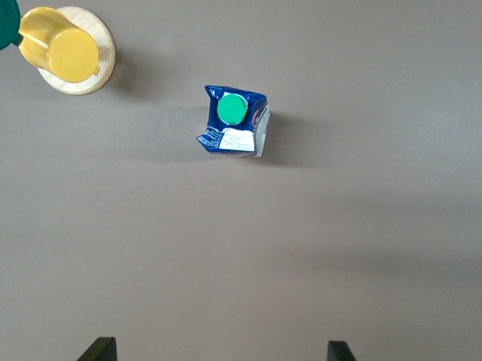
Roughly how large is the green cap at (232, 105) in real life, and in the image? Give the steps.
Physical size ≈ 3.2 cm
Opposite edges: (232, 93), (232, 124)
Size in pixels = 124 − 93 = 31 px
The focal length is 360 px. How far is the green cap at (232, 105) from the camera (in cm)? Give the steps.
Depth = focal length × physical size / size in pixels = 360 × 3.2 / 31 = 37.2 cm
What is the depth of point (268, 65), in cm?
56.4
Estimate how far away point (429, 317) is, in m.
0.627
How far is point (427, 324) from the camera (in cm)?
62.9
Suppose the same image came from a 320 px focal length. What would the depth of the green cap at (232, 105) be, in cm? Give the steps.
Depth = focal length × physical size / size in pixels = 320 × 3.2 / 31 = 33.0 cm
